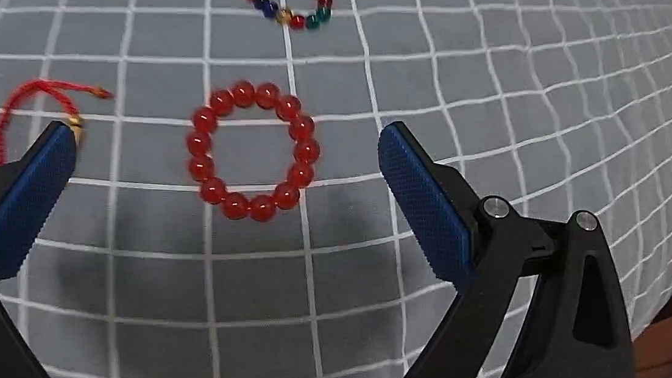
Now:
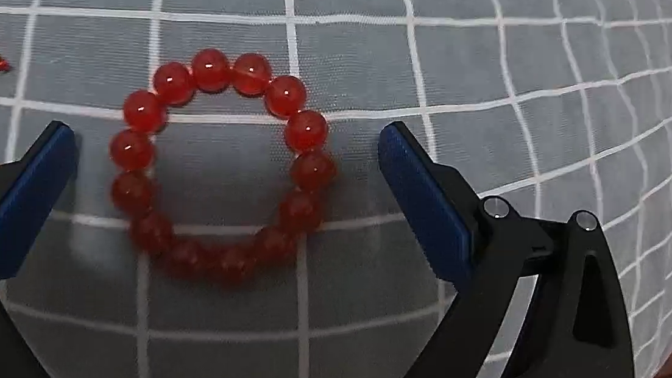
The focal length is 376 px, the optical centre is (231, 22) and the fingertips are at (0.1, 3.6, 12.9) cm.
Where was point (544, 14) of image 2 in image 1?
[471, 46]
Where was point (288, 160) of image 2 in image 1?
[291, 145]
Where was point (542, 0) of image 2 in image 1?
[470, 36]
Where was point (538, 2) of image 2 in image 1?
[466, 38]
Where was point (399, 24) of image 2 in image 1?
[360, 61]
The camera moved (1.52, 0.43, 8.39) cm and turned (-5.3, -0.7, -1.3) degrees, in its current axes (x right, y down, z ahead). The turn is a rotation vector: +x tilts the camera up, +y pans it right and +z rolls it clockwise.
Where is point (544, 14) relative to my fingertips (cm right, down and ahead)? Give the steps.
Same point in image 1: (471, 46)
Lens distortion: too large to triangulate
Depth: about 13.9 cm
Right of the camera: about 15.6 cm
Down from the camera: about -0.4 cm
Offset = (right, down, depth) - fingertips = (15.6, -0.4, 13.9) - (0.1, 3.6, 12.9) = (15.5, -4.0, 1.0) cm
If I closed now, would that point be between the fingertips? no
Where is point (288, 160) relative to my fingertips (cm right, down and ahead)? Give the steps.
Same point in image 1: (291, 145)
Lens distortion: small
Corrected for the turn = (291, 145) rotated by (5.3, 0.7, 1.3) degrees = (292, 109)
Disparity in y = 109 - 160 = -51 px
Pixels from centre = 109 - 22 = 87 px
Depth = (focal length * move down - pixels from centre * move ahead) / disparity = (376 * 0.43 - 87 * 8.39) / (-51) = (161.68 - 729.93) / (-51) = -568.25 / (-51) = 11.1 cm
Right of the camera: about 1.8 cm
Down from the camera: about 4.3 cm
Offset = (right, down, depth) - fingertips = (1.8, 4.3, 11.1) - (0.1, 3.6, 12.9) = (1.7, 0.7, -1.8) cm
If I closed now, would that point be between the fingertips? yes
